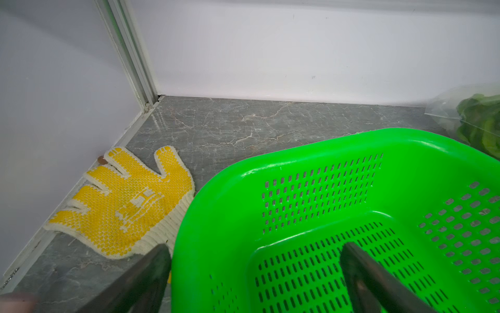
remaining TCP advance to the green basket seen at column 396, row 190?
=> ~10.2 centimetres
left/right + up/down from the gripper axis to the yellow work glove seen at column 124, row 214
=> 15.4 centimetres to the left, 6.8 centimetres down
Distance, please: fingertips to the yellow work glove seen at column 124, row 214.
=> ~19.4 centimetres
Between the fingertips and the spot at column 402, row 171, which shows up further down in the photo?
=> The fingertips
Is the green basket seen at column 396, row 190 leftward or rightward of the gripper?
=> Right
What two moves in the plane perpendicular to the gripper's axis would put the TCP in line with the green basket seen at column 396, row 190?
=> 16.9 centimetres to the right, 4.0 centimetres down
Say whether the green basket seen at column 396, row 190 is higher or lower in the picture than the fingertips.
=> Higher
